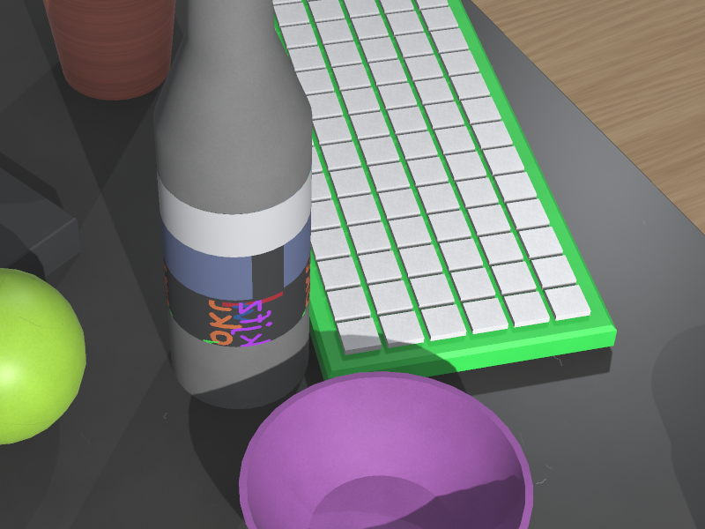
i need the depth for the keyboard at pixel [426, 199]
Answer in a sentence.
The keyboard at pixel [426, 199] sits about 76.0 cm away.
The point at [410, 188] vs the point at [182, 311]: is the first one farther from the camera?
yes
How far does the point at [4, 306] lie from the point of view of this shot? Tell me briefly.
Depth: 63.8 cm.
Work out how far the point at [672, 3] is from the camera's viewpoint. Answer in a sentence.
Its depth is about 198.7 cm.
